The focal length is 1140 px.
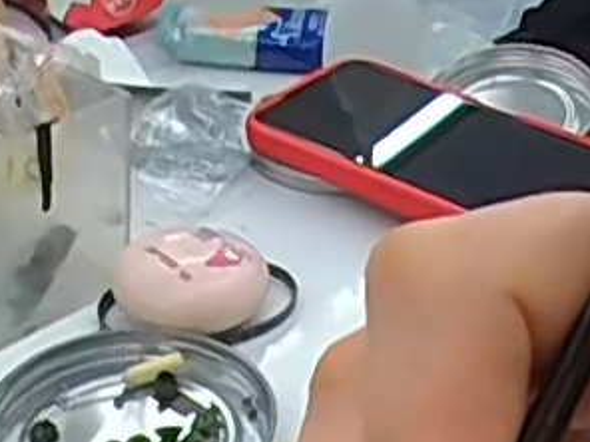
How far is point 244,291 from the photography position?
1.225 feet

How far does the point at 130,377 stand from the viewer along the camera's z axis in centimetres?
35.4

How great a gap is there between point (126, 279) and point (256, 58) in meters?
0.206

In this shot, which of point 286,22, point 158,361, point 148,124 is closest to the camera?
point 158,361

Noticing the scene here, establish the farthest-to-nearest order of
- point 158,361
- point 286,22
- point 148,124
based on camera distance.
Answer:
point 286,22
point 148,124
point 158,361

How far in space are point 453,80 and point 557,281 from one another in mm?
401

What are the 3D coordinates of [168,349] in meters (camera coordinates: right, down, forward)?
(-0.039, 0.040, 0.361)

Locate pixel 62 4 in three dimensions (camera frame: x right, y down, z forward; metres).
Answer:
(-0.116, -0.109, 0.587)

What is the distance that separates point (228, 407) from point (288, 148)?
137mm

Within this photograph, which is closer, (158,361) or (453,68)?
(158,361)

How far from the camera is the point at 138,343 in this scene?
1.191ft

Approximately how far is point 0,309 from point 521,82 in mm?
260

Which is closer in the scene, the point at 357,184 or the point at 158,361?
the point at 158,361

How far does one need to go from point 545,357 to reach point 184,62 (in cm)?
45.5

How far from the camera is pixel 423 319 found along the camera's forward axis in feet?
0.397

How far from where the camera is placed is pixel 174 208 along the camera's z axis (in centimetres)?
44.1

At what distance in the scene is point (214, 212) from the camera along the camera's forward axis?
447 millimetres

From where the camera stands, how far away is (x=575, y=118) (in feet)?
1.672

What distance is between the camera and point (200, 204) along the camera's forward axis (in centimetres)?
44.5

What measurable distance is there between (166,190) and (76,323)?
8.3 cm

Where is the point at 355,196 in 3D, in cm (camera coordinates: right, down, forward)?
(2.4, -1.0, 44.2)

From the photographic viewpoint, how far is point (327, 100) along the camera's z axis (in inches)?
21.16
